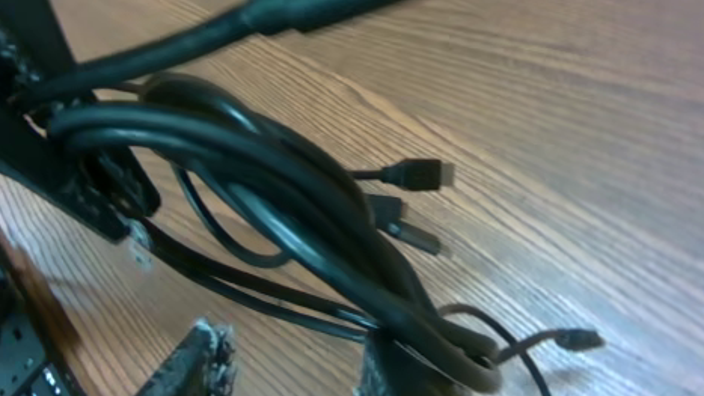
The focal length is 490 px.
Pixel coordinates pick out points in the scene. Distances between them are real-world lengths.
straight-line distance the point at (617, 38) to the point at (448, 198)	19.3 cm
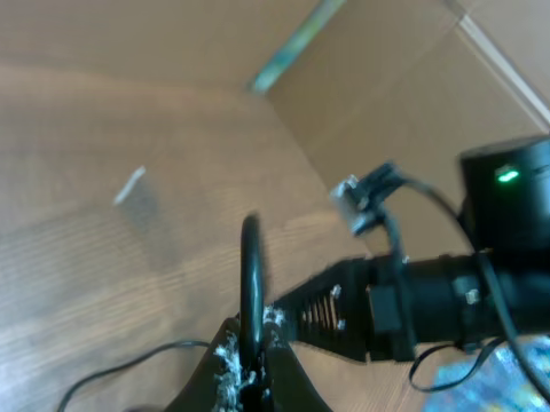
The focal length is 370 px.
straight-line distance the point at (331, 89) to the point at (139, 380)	75.9 cm
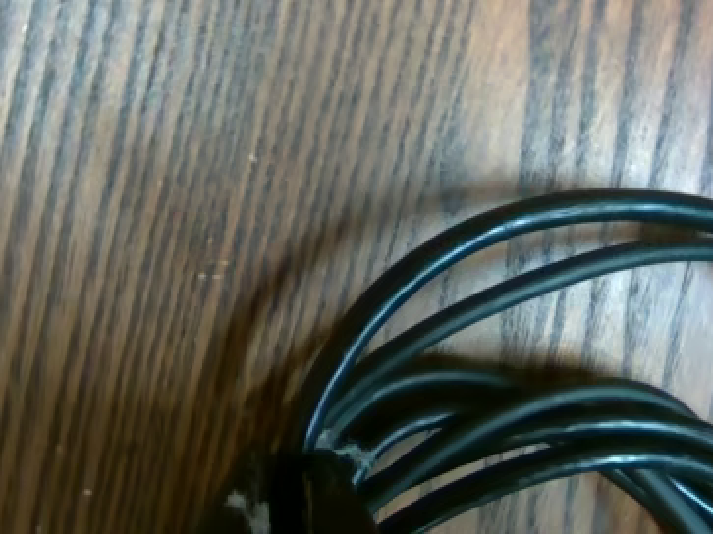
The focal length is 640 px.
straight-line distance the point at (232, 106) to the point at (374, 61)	2.4 cm
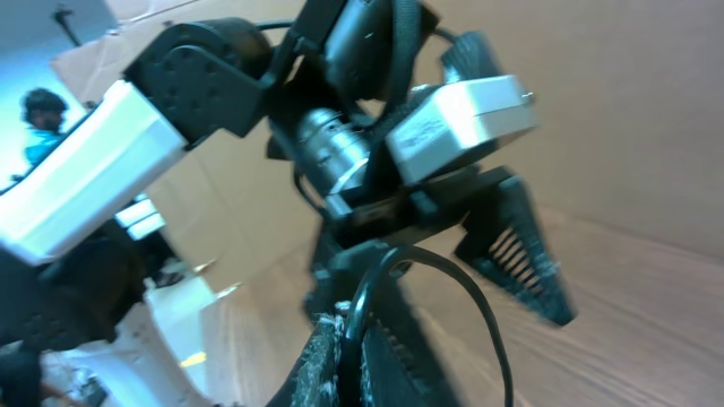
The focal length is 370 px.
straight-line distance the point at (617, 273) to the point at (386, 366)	69.4 cm
